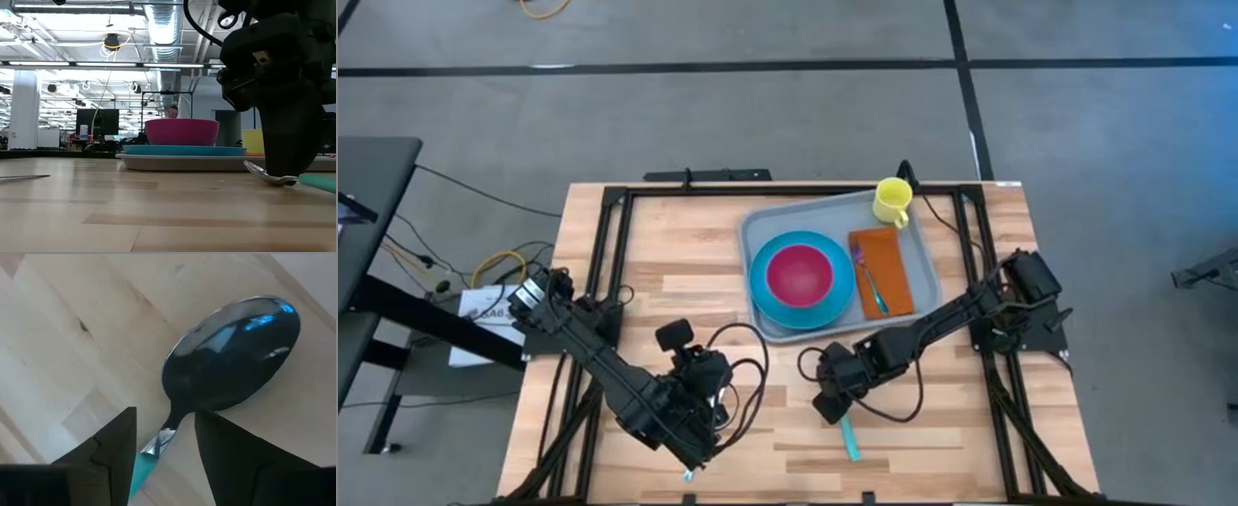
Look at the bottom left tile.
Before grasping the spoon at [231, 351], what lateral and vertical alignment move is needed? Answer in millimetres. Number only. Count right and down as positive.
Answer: 22, -33
